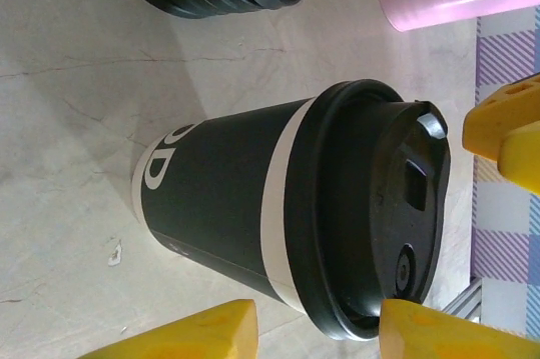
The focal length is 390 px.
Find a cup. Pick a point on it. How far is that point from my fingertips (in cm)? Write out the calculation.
Where the fingertips would meet: at (318, 320), depth ≈ 9.3 cm
Cup: at (301, 211), depth ≈ 10.4 cm
Ahead = object depth − fingertip depth = 10.4 − 9.3 = 1.1 cm
Right of the fingertips ≈ -0.4 cm
Down from the fingertips ≈ -2.5 cm
Total distance = √(ahead² + right² + down²) = √(1.1² + (-0.4)² + (-2.5)²) = 2.8 cm
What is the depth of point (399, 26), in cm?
39.0
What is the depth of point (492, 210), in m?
0.71
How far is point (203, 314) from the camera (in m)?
0.08
